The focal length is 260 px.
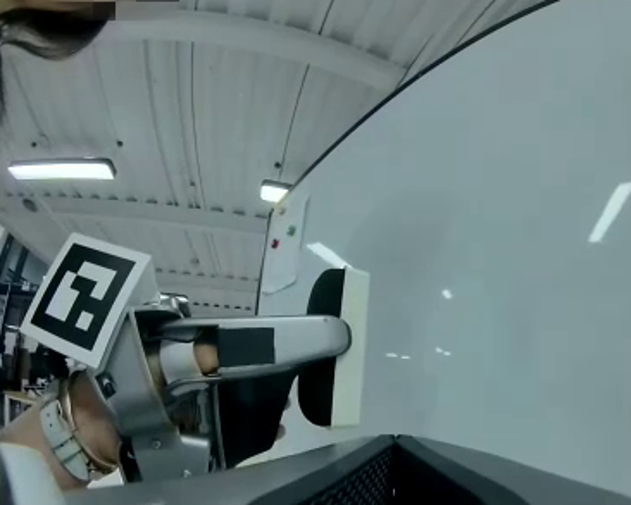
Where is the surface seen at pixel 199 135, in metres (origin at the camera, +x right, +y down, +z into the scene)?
(-0.849, -0.843, 1.918)

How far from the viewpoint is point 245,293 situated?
4.706 m

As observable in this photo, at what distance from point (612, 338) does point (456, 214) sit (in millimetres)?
204

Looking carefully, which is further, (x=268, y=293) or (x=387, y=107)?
(x=268, y=293)

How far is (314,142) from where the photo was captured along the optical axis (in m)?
1.914

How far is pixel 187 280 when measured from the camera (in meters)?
4.386

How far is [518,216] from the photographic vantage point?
0.205 meters

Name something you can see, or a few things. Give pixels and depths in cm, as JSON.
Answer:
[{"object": "eraser", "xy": [350, 386], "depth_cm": 14.3}]

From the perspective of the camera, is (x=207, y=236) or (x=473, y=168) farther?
(x=207, y=236)

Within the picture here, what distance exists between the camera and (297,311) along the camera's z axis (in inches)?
19.82

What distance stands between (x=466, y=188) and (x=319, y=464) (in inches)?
11.80

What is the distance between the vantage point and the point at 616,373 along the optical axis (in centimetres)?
9.0

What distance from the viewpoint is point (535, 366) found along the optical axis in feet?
0.479

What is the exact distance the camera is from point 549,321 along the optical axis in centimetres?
15.0

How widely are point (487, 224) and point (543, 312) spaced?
11.0cm

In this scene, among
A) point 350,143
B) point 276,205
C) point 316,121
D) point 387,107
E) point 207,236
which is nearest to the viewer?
point 387,107

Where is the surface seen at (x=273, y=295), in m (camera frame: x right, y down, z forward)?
(-0.101, 0.098, 0.628)

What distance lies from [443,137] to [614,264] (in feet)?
0.881
